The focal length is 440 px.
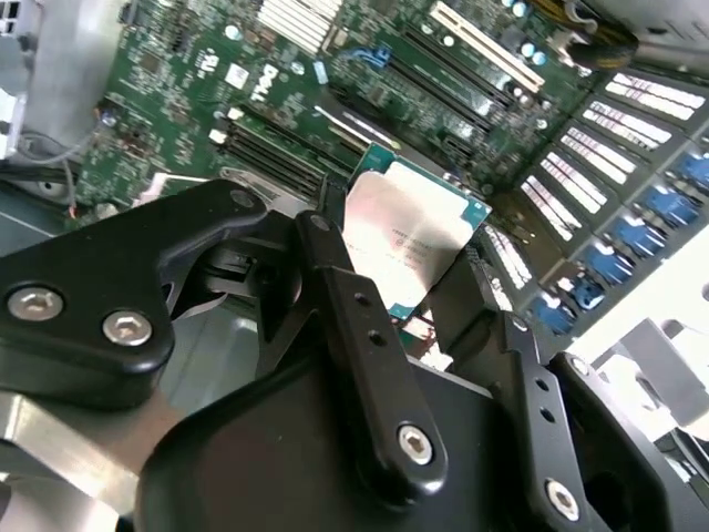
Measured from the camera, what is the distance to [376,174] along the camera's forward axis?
0.134 meters

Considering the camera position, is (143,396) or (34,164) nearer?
(143,396)

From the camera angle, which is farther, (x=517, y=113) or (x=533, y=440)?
(x=517, y=113)

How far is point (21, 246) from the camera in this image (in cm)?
32.7

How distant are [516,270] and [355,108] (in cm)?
14.3

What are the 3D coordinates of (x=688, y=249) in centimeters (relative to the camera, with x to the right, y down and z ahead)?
(14.8, -0.6, 19.1)

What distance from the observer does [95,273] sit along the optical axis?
2.79 inches

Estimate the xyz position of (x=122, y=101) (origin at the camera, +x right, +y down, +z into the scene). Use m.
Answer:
(-0.162, -0.113, 0.304)

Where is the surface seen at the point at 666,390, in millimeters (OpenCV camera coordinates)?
(228, 93, 316)

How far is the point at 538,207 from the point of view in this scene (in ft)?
0.949

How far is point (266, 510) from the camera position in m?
0.054

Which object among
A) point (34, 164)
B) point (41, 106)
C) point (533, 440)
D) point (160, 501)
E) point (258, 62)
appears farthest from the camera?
point (34, 164)

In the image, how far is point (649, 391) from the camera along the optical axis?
0.460 m

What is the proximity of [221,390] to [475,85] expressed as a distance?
0.285 meters

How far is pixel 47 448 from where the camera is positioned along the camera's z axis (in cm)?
6.1

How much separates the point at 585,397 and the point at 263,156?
0.272 meters

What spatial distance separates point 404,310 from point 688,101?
0.188 metres

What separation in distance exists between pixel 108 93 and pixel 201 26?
84 millimetres

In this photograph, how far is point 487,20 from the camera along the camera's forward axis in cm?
27.2

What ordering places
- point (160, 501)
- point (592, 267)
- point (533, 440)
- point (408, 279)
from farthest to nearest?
1. point (592, 267)
2. point (408, 279)
3. point (533, 440)
4. point (160, 501)

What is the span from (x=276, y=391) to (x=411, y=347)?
337 millimetres

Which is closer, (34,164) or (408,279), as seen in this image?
(408,279)

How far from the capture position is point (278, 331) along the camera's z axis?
10.2 centimetres
